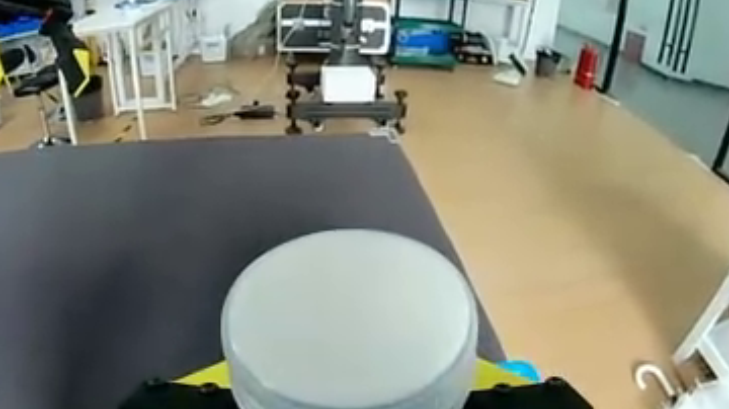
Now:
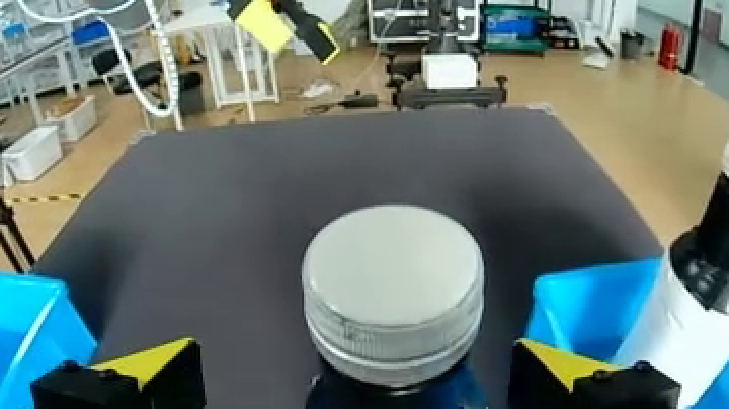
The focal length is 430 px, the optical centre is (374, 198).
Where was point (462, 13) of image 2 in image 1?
[371, 25]
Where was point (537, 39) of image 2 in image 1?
[449, 54]
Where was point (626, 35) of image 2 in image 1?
[542, 53]
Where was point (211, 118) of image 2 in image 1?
[108, 124]
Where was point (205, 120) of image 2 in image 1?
[102, 126]
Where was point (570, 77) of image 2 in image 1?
[478, 93]
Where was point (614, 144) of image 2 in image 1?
[516, 164]
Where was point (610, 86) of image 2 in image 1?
[520, 103]
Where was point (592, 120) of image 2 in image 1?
[495, 138]
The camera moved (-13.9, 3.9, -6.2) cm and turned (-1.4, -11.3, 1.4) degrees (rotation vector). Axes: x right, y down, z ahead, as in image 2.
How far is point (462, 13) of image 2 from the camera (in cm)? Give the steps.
In image 1: (371, 25)
Lens distortion: too large to triangulate
Depth by eye ≈ 323.7 cm
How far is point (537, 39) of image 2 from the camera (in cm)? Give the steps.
In image 1: (449, 54)
Lens distortion: too large to triangulate
Depth by eye ≈ 361.2 cm
